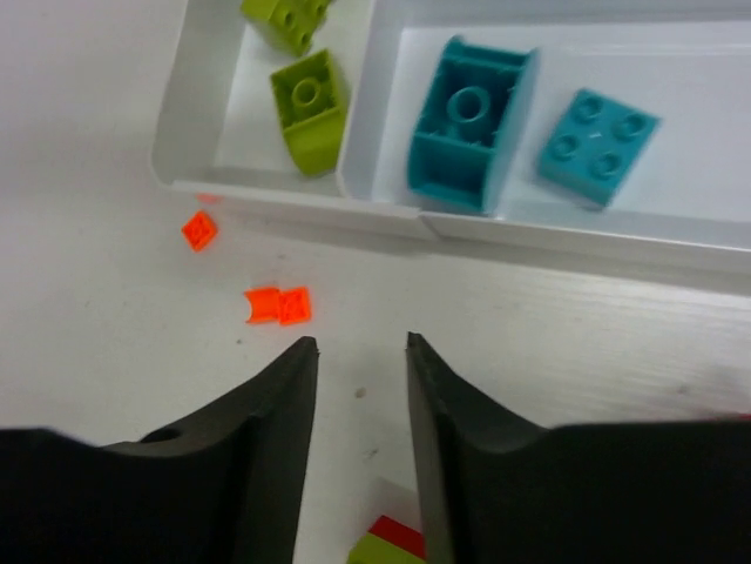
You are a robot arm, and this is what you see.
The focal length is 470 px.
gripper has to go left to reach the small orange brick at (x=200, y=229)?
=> yep
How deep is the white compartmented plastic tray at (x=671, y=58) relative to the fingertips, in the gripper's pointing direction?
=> 10.5 centimetres
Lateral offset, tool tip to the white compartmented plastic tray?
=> right by 12.3 centimetres
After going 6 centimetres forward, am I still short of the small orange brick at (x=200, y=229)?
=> yep
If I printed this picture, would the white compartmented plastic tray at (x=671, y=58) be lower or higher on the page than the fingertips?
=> higher
